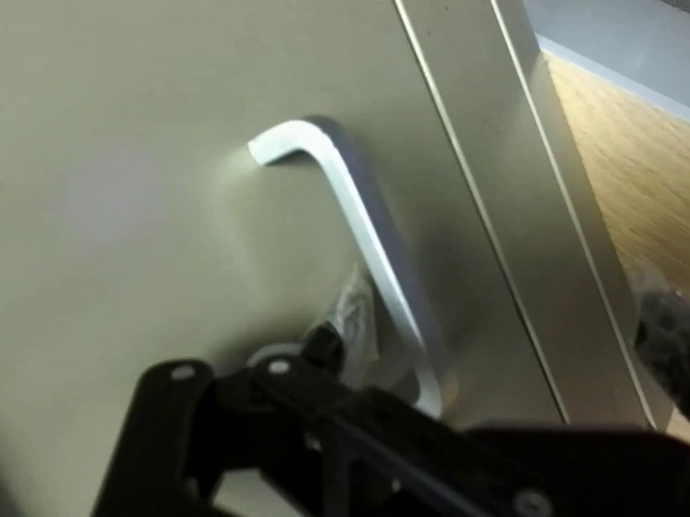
### Depth of the surface at column 24, row 230 from the viewer?
120 mm

### So is the surface at column 226, row 64 further from the camera than 68 mm, would you say?
Yep

### More than 70 mm between the camera and the surface at column 310, row 213?
Yep

### What distance is the surface at column 630, row 293 from the camera at?
331 mm

### For my depth test, please say which of the surface at column 463, row 353 and the surface at column 267, row 271 is the farther object.
The surface at column 463, row 353

### Say the depth of the surface at column 303, row 306.
161 mm

